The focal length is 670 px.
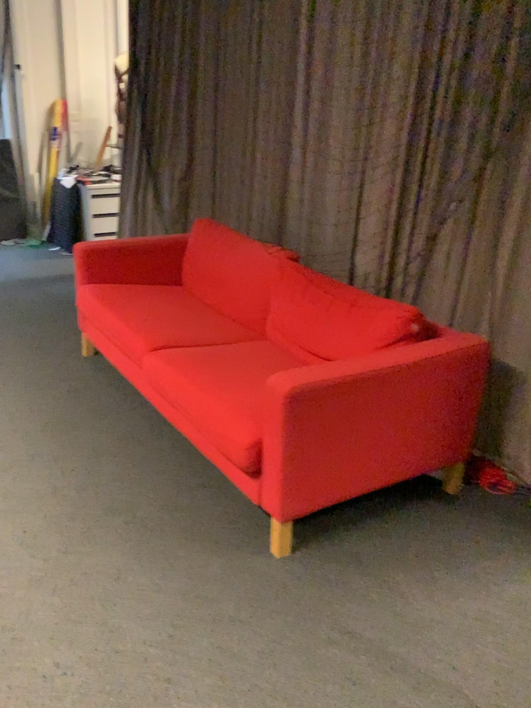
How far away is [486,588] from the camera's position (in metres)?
2.14

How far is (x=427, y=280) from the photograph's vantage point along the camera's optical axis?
2.83m

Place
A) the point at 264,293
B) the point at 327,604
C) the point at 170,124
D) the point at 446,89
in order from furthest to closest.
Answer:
1. the point at 170,124
2. the point at 264,293
3. the point at 446,89
4. the point at 327,604

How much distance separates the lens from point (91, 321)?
138 inches

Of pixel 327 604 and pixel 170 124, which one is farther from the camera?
pixel 170 124

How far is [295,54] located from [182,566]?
2.62 metres

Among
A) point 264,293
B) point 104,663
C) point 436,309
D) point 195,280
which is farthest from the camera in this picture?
point 195,280

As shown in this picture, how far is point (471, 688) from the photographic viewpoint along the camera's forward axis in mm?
1761

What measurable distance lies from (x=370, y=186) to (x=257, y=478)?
1504 mm

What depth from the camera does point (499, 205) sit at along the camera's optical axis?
249 centimetres

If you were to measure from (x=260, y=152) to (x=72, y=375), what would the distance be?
5.42 ft

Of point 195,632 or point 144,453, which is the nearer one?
point 195,632

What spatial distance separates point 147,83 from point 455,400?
3.36 metres

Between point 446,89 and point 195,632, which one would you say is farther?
point 446,89

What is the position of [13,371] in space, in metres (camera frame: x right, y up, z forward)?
(-1.34, -0.09, 3.52)

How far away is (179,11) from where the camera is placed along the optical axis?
14.0 ft

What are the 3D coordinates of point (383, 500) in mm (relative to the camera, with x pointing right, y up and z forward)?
(452, -562, 2565)

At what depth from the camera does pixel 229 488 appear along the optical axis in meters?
2.62

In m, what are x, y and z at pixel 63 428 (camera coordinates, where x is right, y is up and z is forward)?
(-0.90, -0.33, 2.97)

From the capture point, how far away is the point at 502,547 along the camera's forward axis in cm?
234

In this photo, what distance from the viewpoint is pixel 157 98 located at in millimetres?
4575

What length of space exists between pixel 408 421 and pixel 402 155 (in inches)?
47.2

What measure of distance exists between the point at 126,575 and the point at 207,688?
1.66 ft
